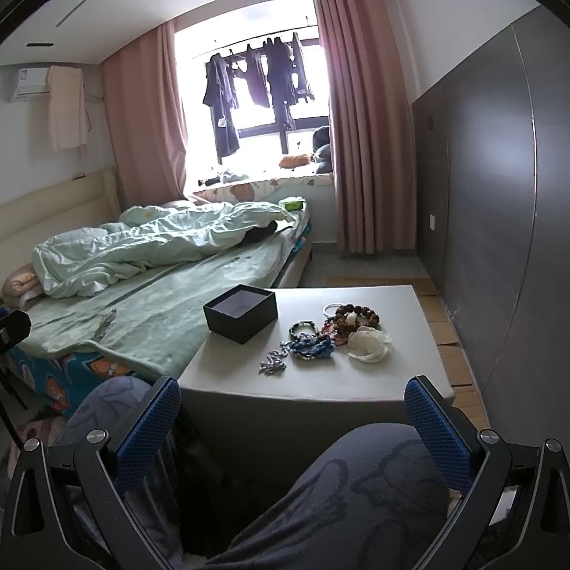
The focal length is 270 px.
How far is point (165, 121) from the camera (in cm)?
167.2
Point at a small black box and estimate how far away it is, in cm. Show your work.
Position in the image: (251, 315)
Edge pixels: (213, 330), (274, 294)
Apparent span = sqrt((274 - 213)^2 + (330 - 294)^2) = 71 px
Physical span: about 14.5 cm
Distance from the camera = focal length * physical span / apparent span = 270 * 14.5 / 71 = 55.1 cm
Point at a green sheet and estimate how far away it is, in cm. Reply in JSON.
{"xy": [156, 333], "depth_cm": 57.0}
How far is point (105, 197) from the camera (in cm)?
209.4
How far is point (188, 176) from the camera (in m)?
1.988
